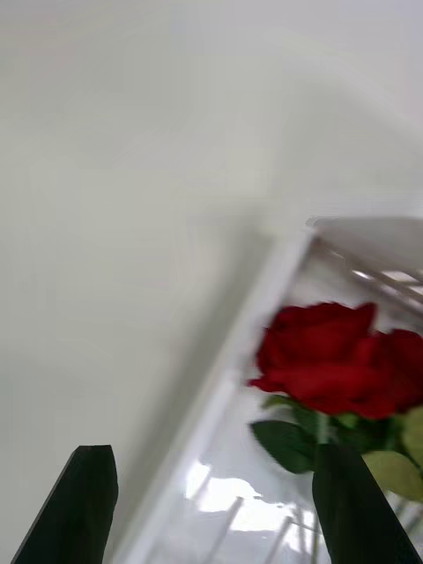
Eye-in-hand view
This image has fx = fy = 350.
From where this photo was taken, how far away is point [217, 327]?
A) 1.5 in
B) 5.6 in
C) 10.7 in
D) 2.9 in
C
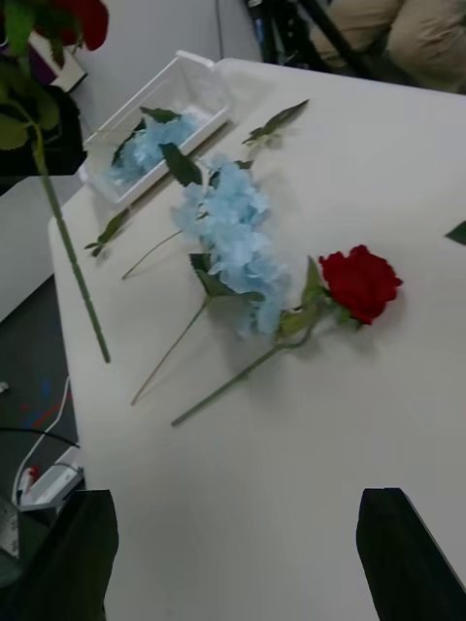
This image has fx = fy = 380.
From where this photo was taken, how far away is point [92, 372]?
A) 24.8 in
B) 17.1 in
A
